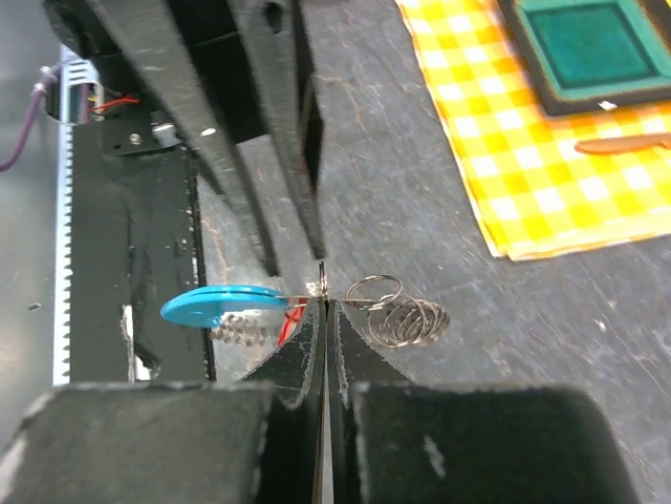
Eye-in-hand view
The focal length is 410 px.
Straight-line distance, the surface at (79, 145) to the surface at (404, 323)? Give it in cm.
~37.6 cm.
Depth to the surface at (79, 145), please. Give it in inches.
~16.6 in.
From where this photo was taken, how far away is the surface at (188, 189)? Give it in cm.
~41.0 cm.
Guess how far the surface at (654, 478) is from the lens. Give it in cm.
~33.0 cm.
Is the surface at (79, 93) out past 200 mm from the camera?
Yes.
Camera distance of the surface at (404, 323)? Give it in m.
~0.365 m.
